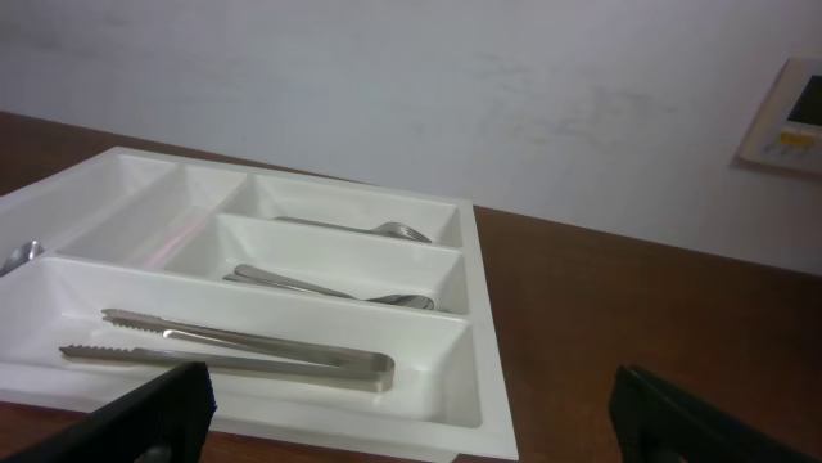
> Find the left/right offset of the white container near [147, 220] relative to the tips of the gripper. Use centimetres.
left by 26.7
> What forward advance puts the fingertips level with the white container in centimetres? Digits only.
31.3
